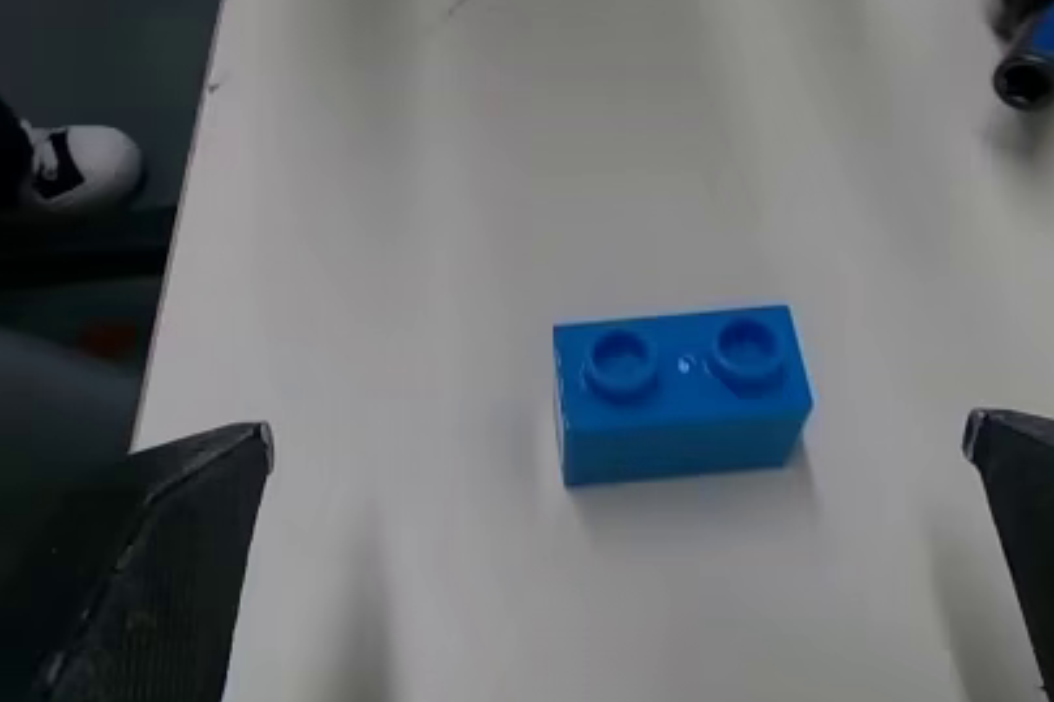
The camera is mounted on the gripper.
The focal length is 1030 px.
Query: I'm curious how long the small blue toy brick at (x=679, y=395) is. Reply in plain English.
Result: Best guess, 3.4 cm.
